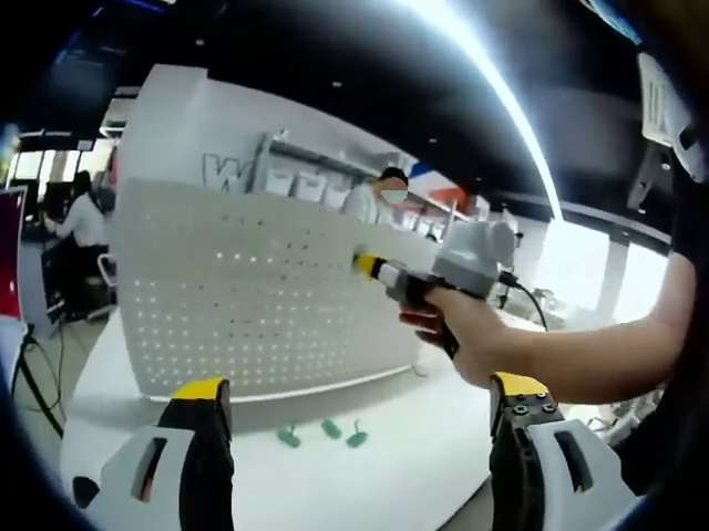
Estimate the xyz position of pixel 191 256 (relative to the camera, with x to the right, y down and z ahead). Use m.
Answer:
(-0.228, -0.020, 0.264)

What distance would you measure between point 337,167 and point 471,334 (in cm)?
280.4

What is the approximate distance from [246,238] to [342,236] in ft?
0.53

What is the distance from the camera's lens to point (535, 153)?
1.99 m

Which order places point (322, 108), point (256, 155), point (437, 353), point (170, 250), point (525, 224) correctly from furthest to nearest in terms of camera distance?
point (525, 224)
point (322, 108)
point (256, 155)
point (437, 353)
point (170, 250)

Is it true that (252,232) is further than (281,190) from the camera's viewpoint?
No

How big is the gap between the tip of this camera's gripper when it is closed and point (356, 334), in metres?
0.37

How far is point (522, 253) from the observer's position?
4.42 meters

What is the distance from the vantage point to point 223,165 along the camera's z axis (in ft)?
7.11

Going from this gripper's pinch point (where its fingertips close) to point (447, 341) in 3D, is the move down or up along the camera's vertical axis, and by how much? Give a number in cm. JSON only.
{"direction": "down", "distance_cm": 2.7}

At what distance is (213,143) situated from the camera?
2.00 m

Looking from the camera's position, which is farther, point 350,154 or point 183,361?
point 350,154

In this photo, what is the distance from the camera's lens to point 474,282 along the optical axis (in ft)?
0.66

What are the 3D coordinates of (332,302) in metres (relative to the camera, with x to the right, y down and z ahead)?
(-0.046, 0.058, 0.424)

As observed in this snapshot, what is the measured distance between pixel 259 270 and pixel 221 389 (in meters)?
0.27

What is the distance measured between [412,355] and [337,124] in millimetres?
3079

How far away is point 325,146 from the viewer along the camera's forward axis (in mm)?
2750

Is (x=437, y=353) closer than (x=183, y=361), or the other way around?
(x=183, y=361)

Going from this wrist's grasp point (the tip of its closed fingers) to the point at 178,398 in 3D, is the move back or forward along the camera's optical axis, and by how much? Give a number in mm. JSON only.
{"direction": "back", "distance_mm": 59}

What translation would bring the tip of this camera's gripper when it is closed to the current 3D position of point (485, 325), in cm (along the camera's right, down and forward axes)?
(11.2, -0.3, 5.3)

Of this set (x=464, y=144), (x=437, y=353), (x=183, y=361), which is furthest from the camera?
(x=464, y=144)

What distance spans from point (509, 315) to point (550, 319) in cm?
167.9

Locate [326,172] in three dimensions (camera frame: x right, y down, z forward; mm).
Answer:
(-402, -1248, 2786)

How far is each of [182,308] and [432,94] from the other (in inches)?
112.37

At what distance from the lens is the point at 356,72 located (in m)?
1.81

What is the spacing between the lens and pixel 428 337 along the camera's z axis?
0.27 metres

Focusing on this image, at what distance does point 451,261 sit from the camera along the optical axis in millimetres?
213
